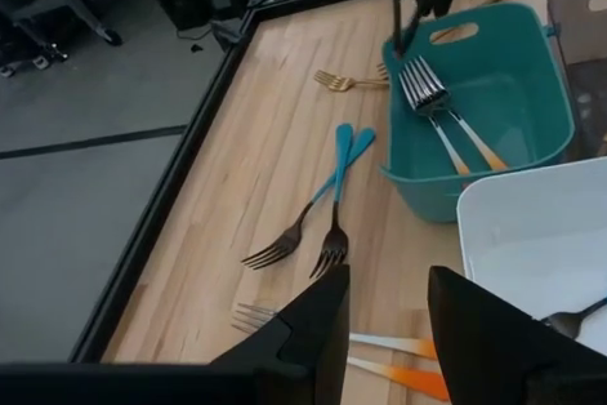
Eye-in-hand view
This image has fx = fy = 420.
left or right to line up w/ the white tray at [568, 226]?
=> Easy: right.
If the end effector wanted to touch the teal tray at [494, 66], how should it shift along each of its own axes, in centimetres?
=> Move 13.2 cm to the right, 5.5 cm up and 37.1 cm forward.
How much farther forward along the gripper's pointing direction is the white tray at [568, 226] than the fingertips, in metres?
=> Roughly 0.199 m.
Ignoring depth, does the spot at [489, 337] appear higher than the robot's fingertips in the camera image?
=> No.
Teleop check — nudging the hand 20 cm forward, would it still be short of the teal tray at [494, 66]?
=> Yes.
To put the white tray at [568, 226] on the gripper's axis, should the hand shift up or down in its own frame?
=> It's down in the gripper's frame.
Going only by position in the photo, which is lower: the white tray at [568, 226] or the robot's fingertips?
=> In the photo, the robot's fingertips appear lower than the white tray at [568, 226].
